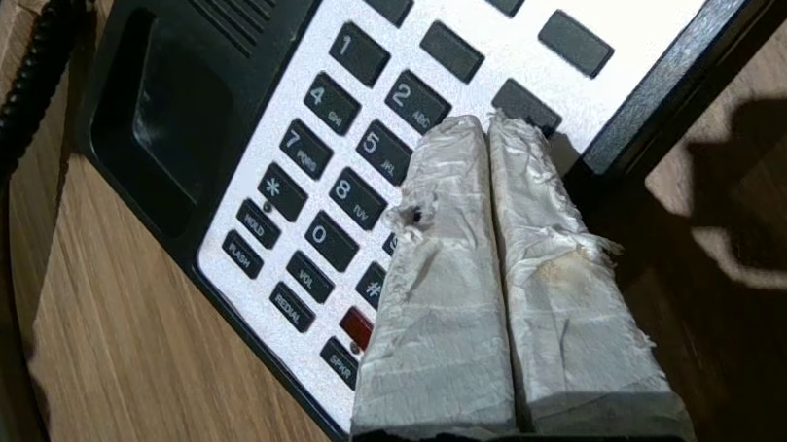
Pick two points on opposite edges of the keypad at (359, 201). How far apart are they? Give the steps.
True size ≈ 1.5 cm
Endpoints: (336, 180), (377, 218)
Size in pixels = √((377 - 336)² + (218 - 180)²) = 56 px
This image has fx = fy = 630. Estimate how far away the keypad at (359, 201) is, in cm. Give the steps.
Depth = focal length · true size / size in pixels = 630 · 1.5 / 56 = 16.9 cm
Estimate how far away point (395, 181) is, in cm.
15.4
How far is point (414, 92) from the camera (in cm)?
14.8
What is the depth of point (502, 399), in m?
0.071
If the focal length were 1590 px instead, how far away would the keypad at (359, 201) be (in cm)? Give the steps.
Depth = focal length · true size / size in pixels = 1590 · 1.5 / 56 = 42.6 cm
